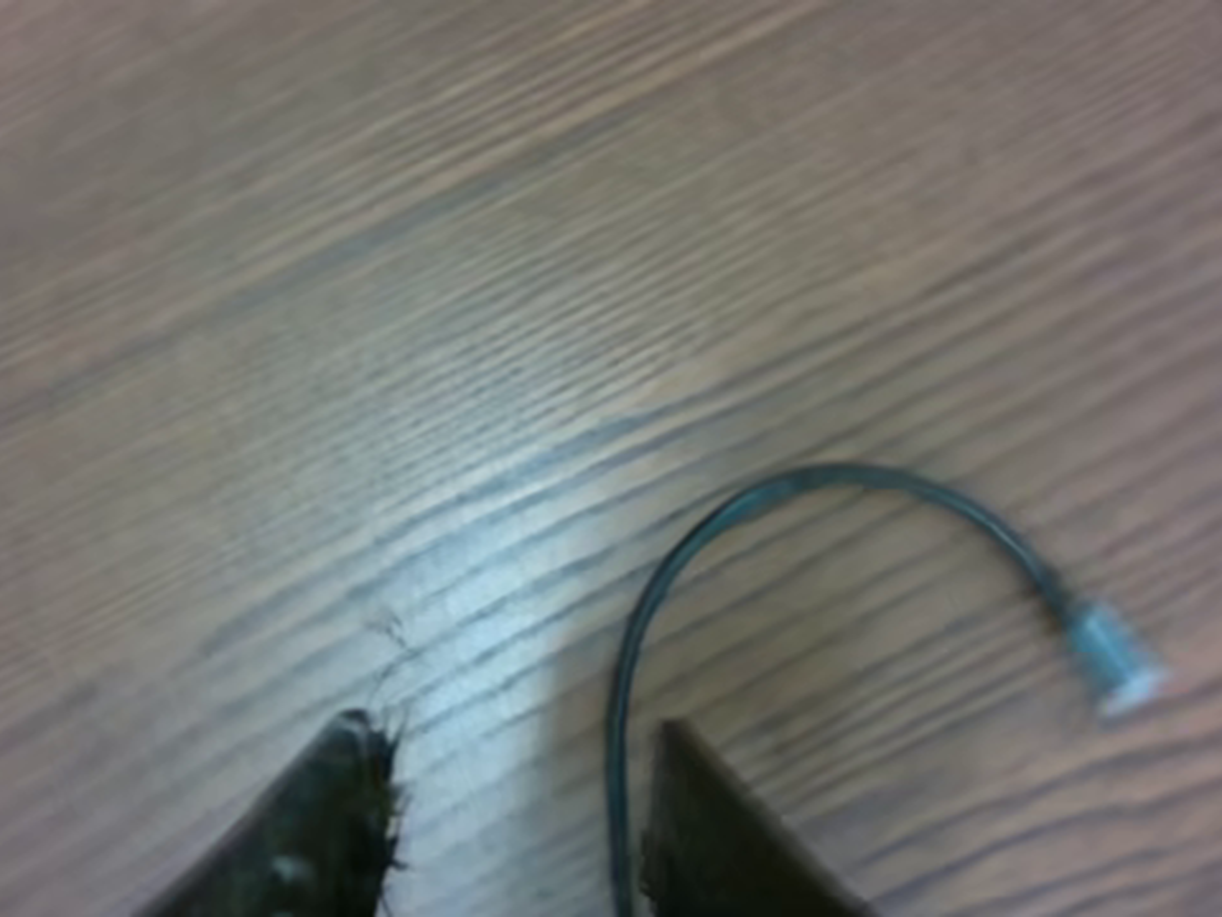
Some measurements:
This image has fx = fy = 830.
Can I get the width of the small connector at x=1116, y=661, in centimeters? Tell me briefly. For the small connector at x=1116, y=661, the width is 1.6 cm.
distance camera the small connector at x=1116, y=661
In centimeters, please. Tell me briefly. Measured from the camera, the small connector at x=1116, y=661 is 21.2 cm away.
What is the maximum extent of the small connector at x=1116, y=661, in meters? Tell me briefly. The maximum extent of the small connector at x=1116, y=661 is roughly 0.028 m.
